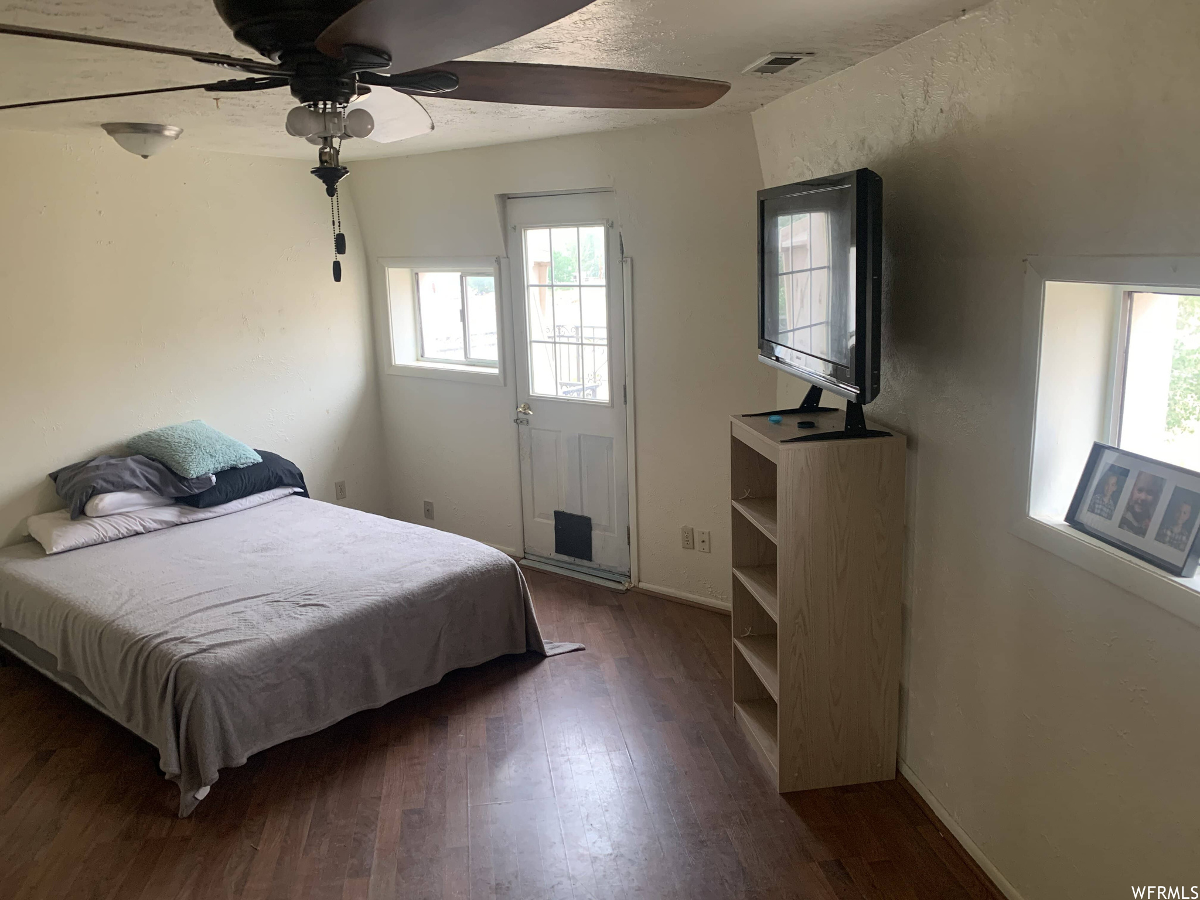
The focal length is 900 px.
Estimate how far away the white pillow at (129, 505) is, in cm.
387.3
